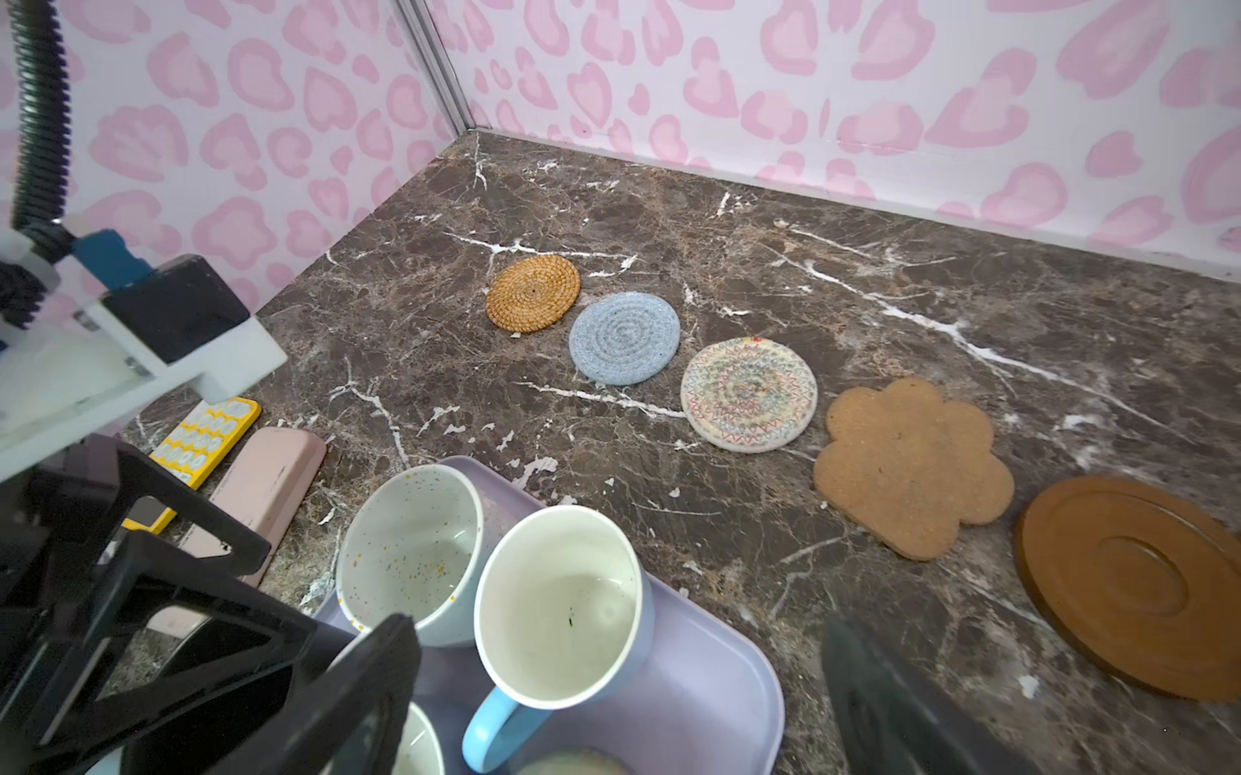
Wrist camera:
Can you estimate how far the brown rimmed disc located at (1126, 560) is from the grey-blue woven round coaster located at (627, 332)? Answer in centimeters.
roughly 35.8 centimeters
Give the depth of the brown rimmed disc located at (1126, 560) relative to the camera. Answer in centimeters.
roughly 25.0 centimeters
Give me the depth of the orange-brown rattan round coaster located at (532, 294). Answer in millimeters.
roughly 474 millimeters
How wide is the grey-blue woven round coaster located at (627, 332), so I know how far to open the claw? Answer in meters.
roughly 0.107 meters
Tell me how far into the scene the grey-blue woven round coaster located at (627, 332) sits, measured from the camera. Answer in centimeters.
roughly 41.7 centimeters
